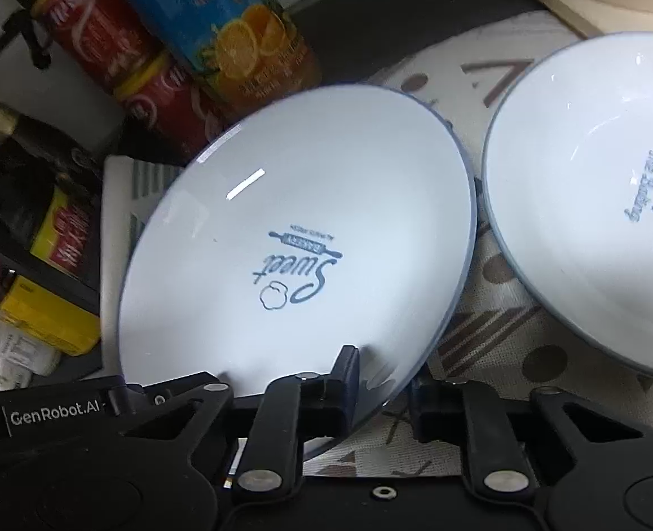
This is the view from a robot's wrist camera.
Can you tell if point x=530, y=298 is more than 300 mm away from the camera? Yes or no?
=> No
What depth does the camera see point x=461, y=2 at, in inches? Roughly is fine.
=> 10 in, roughly.
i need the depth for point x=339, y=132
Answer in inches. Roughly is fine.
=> It's 9 in away.
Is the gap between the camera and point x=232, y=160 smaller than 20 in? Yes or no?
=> Yes
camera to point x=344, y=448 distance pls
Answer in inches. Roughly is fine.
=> Estimated at 6 in.
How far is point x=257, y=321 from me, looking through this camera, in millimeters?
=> 216 mm or so.
